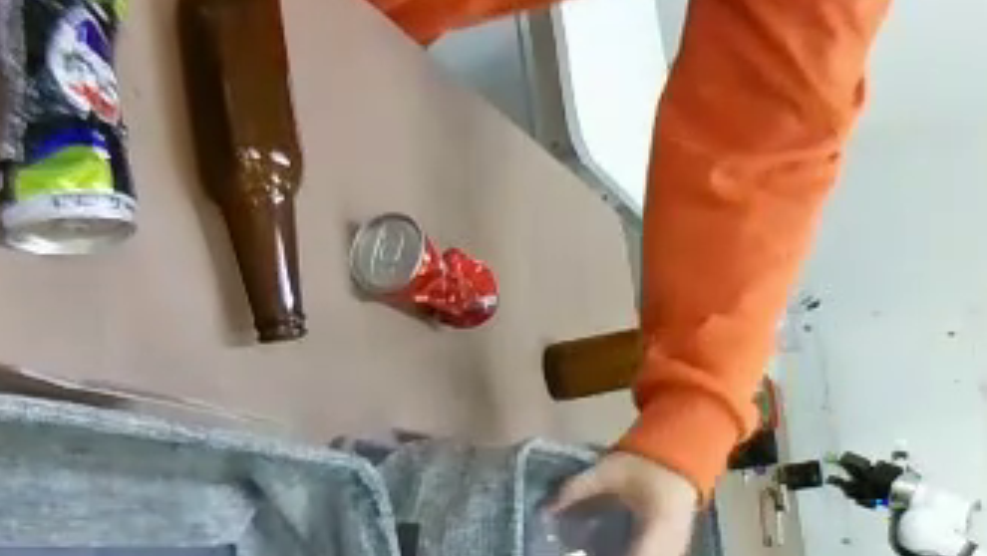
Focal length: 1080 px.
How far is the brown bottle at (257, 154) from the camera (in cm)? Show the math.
True span ≈ 5.2 cm
Opposite edges: (199, 163), (300, 148)
Span in the image = √((300 - 199)² + (163 - 148)²) = 102 px
Distance from the camera = focal length × true span / span in the image = 1080 × 5.2 / 102 = 55.1 cm
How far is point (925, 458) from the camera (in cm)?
353.3
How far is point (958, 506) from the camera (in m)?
2.266
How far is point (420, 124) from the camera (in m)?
0.803
